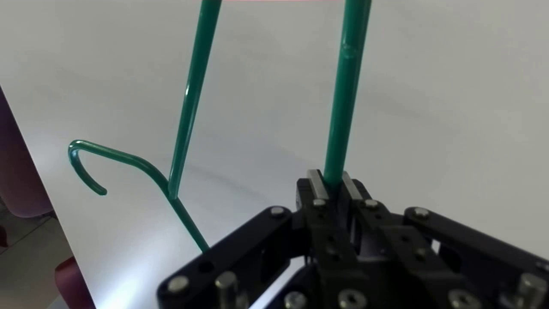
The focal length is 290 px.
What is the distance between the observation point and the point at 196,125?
30.0 centimetres

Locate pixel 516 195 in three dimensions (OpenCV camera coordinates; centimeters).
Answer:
(19.0, 3.2, 22.6)

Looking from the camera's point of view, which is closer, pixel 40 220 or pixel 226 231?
pixel 226 231

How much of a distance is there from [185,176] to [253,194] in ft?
0.291

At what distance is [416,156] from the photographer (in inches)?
9.27

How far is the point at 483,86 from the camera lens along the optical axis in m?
0.190

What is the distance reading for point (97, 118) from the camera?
35.1cm

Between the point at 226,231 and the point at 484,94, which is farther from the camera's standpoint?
the point at 226,231

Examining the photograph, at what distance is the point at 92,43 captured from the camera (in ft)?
0.936

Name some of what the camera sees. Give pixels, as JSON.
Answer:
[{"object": "thin dark-green triangular clothes hanger", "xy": [345, 86]}]

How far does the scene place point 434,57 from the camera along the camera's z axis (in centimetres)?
19.1

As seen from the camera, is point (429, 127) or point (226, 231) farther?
point (226, 231)

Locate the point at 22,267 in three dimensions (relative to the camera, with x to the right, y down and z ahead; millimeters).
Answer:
(-1878, 860, 2226)

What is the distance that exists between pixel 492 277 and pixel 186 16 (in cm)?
24.7

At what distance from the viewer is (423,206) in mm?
262

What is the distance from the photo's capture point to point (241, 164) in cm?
31.1

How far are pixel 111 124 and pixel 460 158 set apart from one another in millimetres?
356

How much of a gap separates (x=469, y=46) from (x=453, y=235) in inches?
5.26
